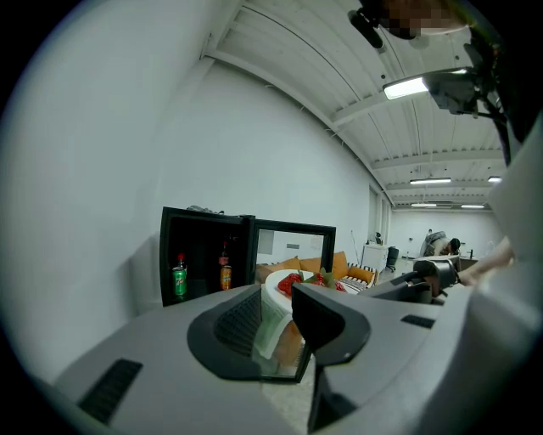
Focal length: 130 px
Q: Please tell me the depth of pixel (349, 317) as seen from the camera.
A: 4.9 centimetres from the camera.
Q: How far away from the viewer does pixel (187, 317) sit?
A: The depth is 4.8 centimetres.
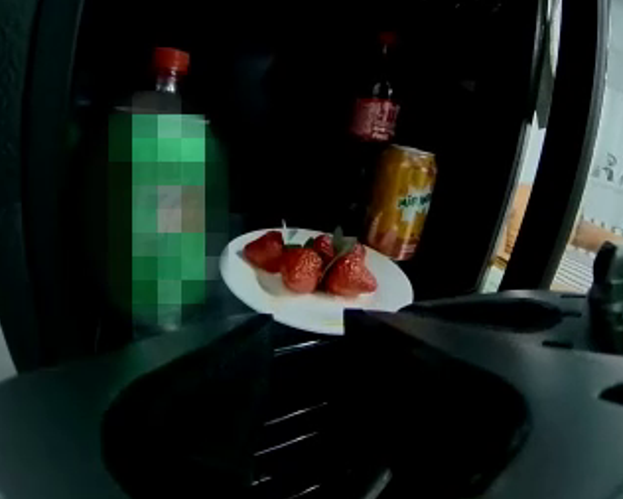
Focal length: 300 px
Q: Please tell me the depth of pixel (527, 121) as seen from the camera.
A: 23.2 centimetres from the camera.
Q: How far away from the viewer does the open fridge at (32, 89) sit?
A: The depth is 6.4 centimetres.
